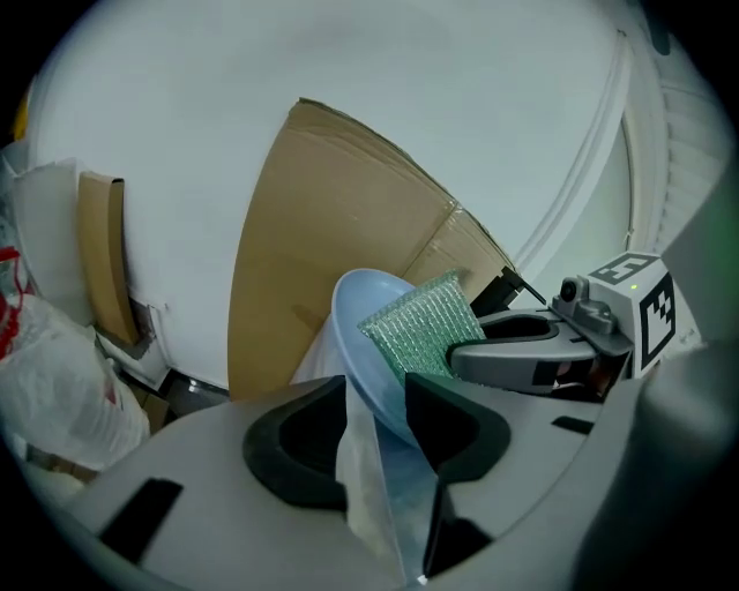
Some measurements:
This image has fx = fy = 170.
What's the camera depth reading for the spot at [270, 264]? Tell me briefly.
=> Approximately 11.3 in.
What's the as-the-crow-flies distance from the spot at [312, 207] to the spot at [329, 231]? Answer in a sentence.
=> I'd say 1.9 in.
Compare the depth of the spot at [477, 328] and the spot at [312, 207]. Which is farther? Answer in a sentence.
=> The spot at [312, 207] is deeper.
Would you say the spot at [226, 319] sits under 10 in away from the camera? Return a boolean.
=> false
What's the length of the vector from the spot at [477, 328] to the spot at [270, 264]? Tell me briefly.
=> Roughly 12.7 in in a straight line.
What distance is the spot at [329, 231] from the camera at? Answer in a sentence.
=> The camera is 10.8 in from the spot at [329, 231].
